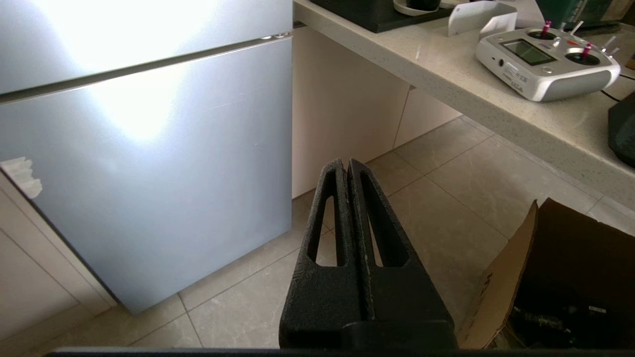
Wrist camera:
Which would the camera see as farther away: pixel 506,18 or the lowest door at 149,188?
(A) pixel 506,18 (B) the lowest door at 149,188
(B) the lowest door at 149,188
Give me the depth of pixel 332,91.
(A) 106.5cm (B) 50.8cm
(A) 106.5cm
In this picture, how far from the camera is pixel 517,111?
(A) 97.2cm (B) 23.1cm (C) 11.3cm (D) 47.4cm
(D) 47.4cm
Distance of pixel 524,18 from the lens?
(A) 102.4cm (B) 67.7cm
(B) 67.7cm
how far is it pixel 256,308 to the lowest door at 149,188
(A) 116.6cm (B) 55.2cm
(B) 55.2cm
Which object, pixel 119,237 or pixel 256,308, has more distance to the camera?
(A) pixel 256,308 (B) pixel 119,237
(A) pixel 256,308
Camera-to-pixel 262,313 range?
(A) 236.8cm (B) 106.5cm (C) 158.8cm (D) 353.1cm
(B) 106.5cm
